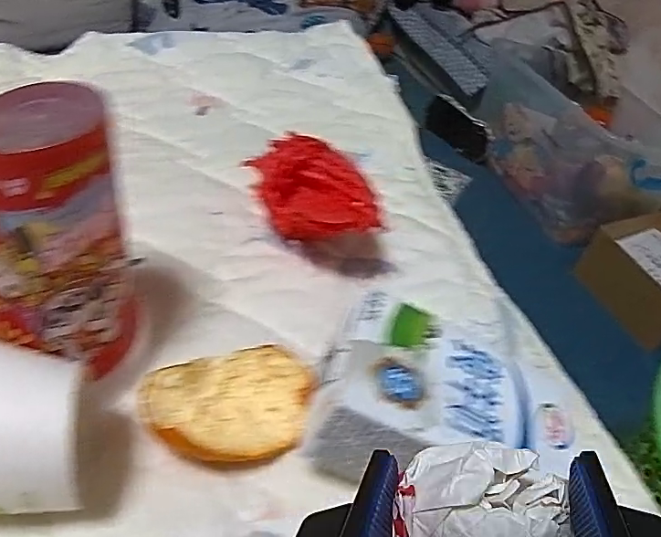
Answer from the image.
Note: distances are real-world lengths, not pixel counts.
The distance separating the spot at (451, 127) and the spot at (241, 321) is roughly 98.5 centimetres.
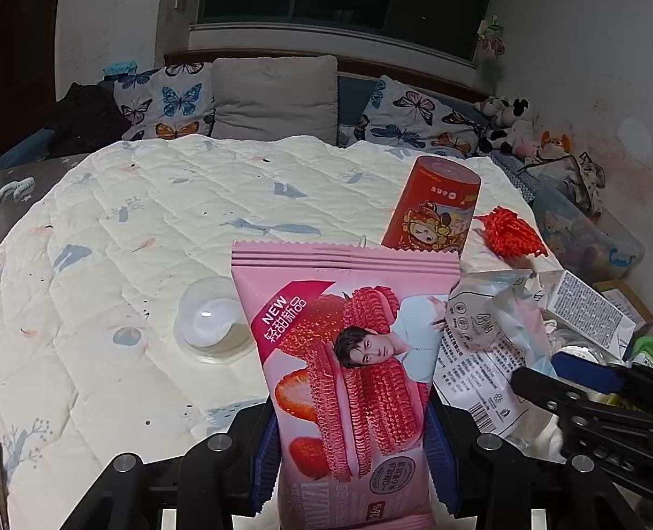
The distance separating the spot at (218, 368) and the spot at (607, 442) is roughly 22.7 centimetres.
